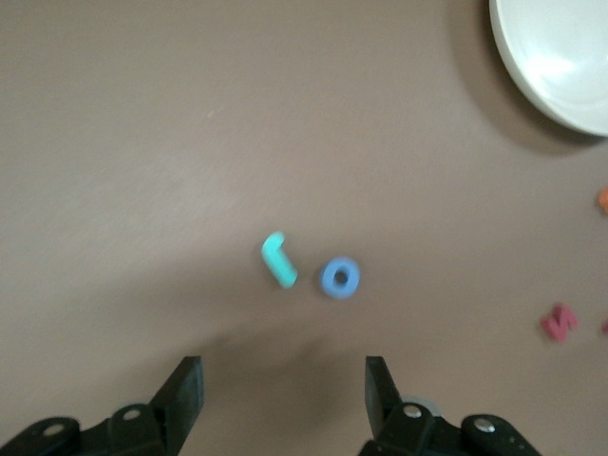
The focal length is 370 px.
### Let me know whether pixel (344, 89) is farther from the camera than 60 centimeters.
No.

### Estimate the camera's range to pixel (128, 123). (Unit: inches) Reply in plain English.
Pixel (128, 123) lies at roughly 8.6 inches from the camera.

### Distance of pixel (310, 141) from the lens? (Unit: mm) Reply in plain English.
Seen from the camera, pixel (310, 141) lies at a depth of 247 millimeters.

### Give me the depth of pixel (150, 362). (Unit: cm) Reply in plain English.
Seen from the camera, pixel (150, 362) lies at a depth of 21.9 centimeters.

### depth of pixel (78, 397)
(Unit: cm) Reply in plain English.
Pixel (78, 397) is at a depth of 20.9 centimeters.

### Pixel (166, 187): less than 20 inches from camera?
Yes.

